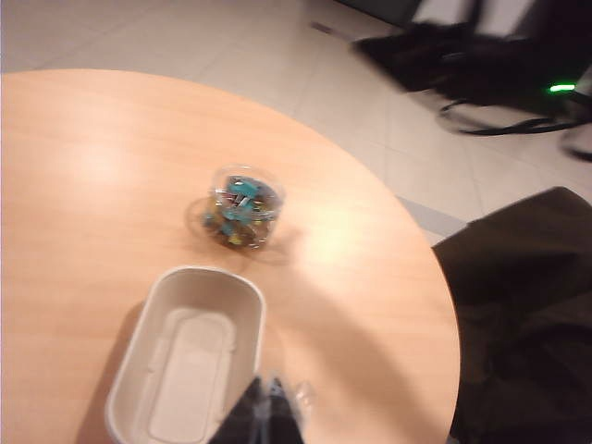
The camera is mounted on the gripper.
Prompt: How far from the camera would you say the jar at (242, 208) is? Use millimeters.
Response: 537 millimetres

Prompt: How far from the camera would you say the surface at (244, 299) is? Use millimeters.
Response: 458 millimetres

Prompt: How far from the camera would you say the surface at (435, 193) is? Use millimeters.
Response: 2297 millimetres

